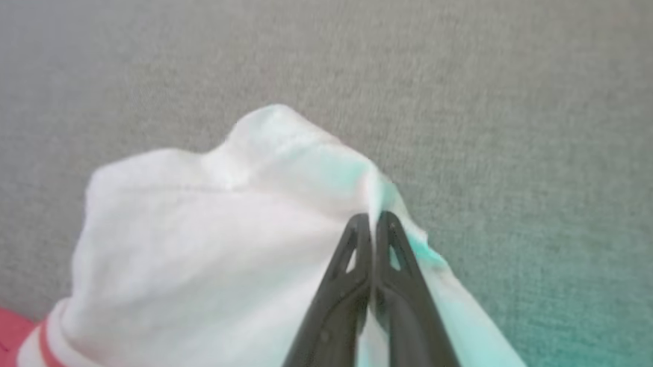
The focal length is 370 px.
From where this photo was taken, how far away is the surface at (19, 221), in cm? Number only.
16
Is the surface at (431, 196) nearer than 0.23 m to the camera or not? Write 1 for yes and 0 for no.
1
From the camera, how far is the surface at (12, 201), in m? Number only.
0.16
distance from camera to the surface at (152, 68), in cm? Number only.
18
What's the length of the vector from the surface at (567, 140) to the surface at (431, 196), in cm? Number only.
5
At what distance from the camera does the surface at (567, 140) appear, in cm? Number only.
11
